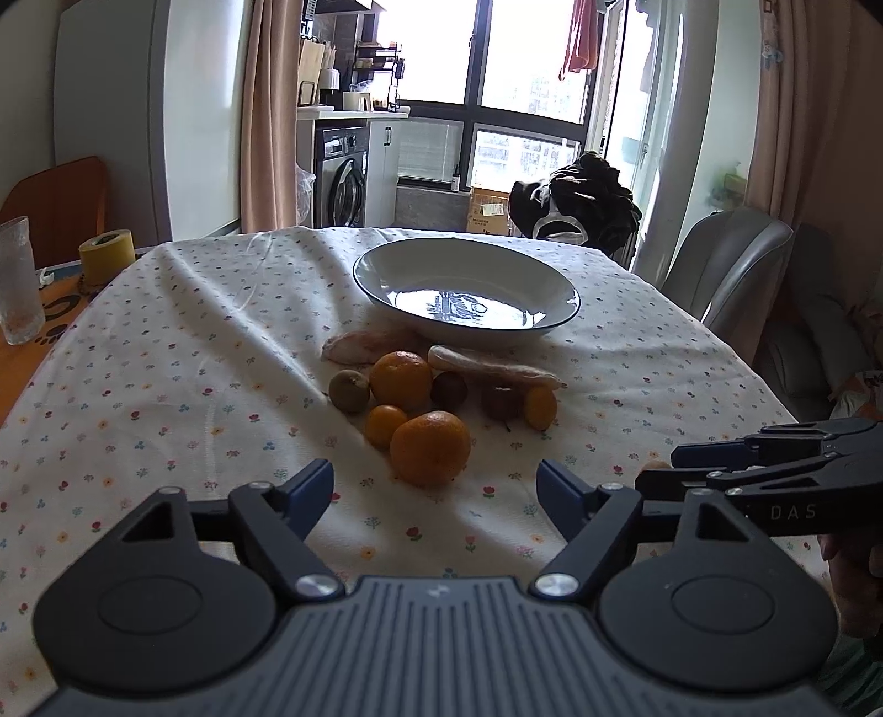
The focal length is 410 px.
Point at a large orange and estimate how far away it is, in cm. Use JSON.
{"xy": [430, 447], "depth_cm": 20.0}
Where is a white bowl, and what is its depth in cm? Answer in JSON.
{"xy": [461, 292], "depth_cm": 40.9}
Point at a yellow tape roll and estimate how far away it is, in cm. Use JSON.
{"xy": [108, 252], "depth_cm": 37.4}
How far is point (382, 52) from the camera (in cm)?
220.5
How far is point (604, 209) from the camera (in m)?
1.160
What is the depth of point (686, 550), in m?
0.062
